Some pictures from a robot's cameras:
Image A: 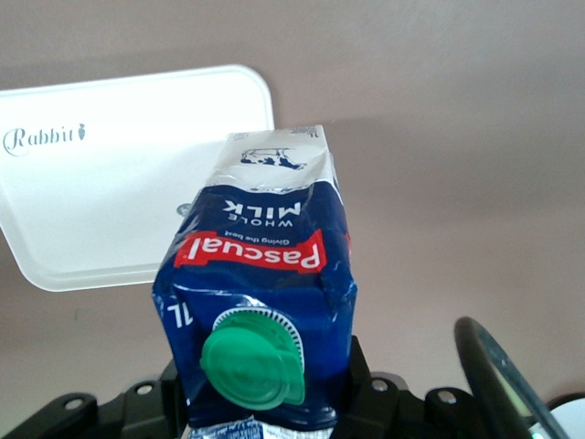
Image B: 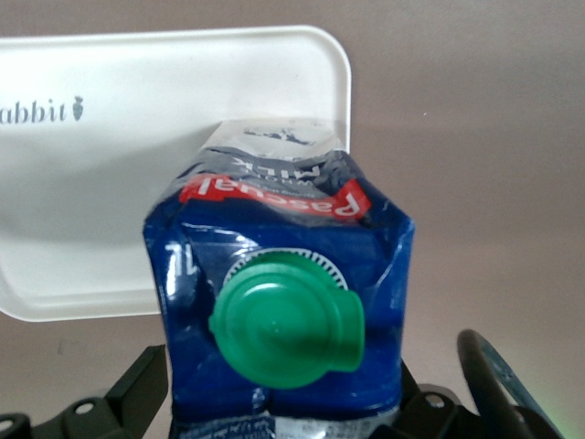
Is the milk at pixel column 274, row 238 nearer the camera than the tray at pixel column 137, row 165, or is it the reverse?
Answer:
the milk
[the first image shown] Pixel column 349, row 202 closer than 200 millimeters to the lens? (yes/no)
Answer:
no
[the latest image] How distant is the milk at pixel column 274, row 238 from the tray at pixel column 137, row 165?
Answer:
226 millimeters
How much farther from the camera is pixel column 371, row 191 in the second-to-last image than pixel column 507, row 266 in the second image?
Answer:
59 millimeters
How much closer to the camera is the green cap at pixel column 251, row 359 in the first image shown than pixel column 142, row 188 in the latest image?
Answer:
164 millimeters
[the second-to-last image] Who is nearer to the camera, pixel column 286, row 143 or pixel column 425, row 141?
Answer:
pixel column 286, row 143
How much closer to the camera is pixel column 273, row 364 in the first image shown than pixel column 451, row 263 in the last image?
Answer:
216 millimeters
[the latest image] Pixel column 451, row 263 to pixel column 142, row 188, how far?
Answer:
278 millimeters
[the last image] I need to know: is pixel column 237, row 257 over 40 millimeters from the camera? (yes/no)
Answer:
yes
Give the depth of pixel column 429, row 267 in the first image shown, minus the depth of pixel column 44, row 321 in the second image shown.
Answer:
117 millimeters
